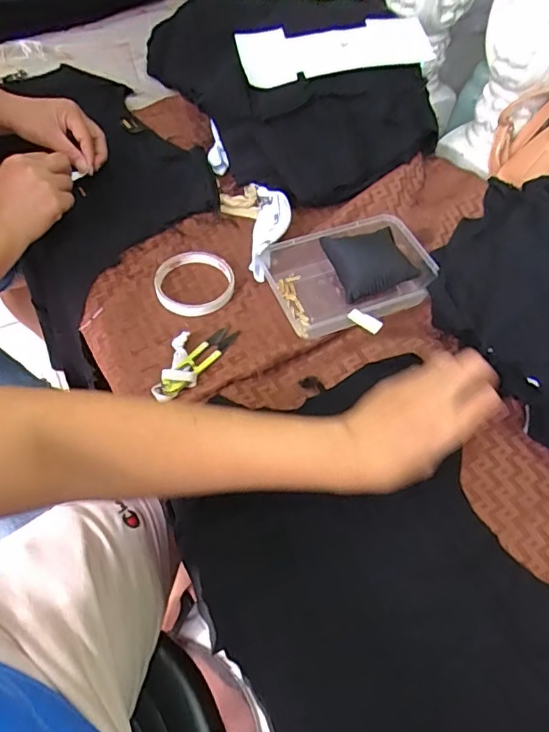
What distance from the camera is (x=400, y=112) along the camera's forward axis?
65.1 cm

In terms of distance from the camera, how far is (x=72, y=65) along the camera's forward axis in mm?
842

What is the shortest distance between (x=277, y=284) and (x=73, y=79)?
53.1cm

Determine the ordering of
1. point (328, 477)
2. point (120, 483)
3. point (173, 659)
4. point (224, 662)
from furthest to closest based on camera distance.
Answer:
1. point (224, 662)
2. point (173, 659)
3. point (328, 477)
4. point (120, 483)

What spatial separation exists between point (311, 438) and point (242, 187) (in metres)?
0.39

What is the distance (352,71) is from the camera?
2.146 ft

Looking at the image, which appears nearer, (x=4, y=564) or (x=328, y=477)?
(x=328, y=477)

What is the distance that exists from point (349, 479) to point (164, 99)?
65.7 cm

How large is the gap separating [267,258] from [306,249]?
5.0 centimetres

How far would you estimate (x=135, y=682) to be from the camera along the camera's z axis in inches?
19.55

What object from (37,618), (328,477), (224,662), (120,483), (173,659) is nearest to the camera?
(120,483)

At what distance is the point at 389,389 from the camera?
0.42 m

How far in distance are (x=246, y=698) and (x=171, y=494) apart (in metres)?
0.78

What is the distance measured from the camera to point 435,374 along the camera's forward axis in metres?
0.42

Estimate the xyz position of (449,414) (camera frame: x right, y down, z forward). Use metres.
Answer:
(0.134, 0.037, 0.397)

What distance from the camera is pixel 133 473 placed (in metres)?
0.34

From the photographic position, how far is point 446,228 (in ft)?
2.04

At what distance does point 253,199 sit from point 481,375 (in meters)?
0.37

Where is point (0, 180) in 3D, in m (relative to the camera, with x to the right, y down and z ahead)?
(-0.283, -0.191, 0.533)

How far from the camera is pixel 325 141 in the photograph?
2.092 ft

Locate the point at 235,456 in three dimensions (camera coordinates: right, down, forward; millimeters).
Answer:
(-27, 62, 355)

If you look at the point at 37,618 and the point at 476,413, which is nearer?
the point at 476,413

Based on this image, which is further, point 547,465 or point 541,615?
point 547,465
